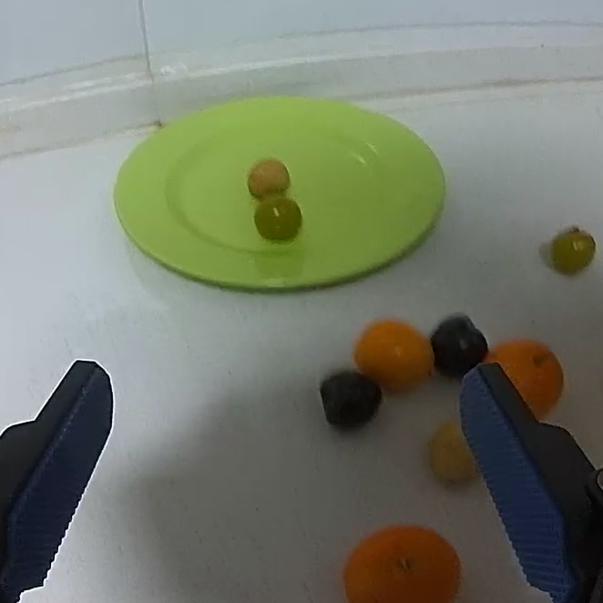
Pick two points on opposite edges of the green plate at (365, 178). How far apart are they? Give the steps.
Physical span ≈ 21.6 cm
Edges: (115, 193), (444, 193)
Span in pixels = 444 - 115 = 329 px
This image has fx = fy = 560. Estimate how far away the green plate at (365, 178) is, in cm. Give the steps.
Distance from the camera = focal length × physical span / span in pixels = 560 × 21.6 / 329 = 36.8 cm
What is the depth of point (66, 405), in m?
0.091
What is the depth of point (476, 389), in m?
0.103
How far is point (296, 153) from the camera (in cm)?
41.7
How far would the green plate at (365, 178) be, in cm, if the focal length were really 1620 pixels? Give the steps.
Distance from the camera = focal length × physical span / span in pixels = 1620 × 21.6 / 329 = 106.4 cm
